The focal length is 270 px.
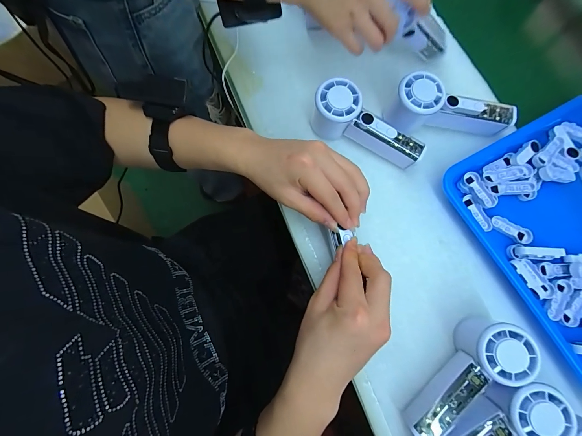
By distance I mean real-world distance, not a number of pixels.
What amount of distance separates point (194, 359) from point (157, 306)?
0.281 ft

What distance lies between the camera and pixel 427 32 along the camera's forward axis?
33.8 centimetres

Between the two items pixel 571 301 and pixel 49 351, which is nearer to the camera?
pixel 49 351

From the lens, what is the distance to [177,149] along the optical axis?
0.32 metres

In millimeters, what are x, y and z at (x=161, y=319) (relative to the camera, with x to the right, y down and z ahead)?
(-149, 116, 307)

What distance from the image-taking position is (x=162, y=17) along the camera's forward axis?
1.199 ft

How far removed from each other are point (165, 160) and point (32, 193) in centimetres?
13.4

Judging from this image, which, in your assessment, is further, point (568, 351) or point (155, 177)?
point (155, 177)

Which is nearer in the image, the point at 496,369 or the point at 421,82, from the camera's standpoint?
the point at 496,369

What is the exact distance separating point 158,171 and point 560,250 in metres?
1.17

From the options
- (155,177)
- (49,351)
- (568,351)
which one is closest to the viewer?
(49,351)

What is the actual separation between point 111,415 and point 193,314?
0.18 m

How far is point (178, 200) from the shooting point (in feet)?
3.93

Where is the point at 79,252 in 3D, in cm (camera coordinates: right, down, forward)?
(-19.2, 3.2, 24.3)

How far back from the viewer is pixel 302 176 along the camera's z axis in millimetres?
266

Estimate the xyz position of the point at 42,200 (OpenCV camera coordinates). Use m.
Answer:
(-0.219, -0.015, 0.236)

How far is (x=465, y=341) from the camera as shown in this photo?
0.32 meters

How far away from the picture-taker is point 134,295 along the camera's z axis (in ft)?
0.95

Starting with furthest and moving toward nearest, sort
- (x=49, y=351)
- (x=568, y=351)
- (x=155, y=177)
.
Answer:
(x=155, y=177), (x=568, y=351), (x=49, y=351)

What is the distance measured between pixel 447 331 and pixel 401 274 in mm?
83

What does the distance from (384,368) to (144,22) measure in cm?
53.5

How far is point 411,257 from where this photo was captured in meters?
0.35

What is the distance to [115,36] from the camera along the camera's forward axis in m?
0.36
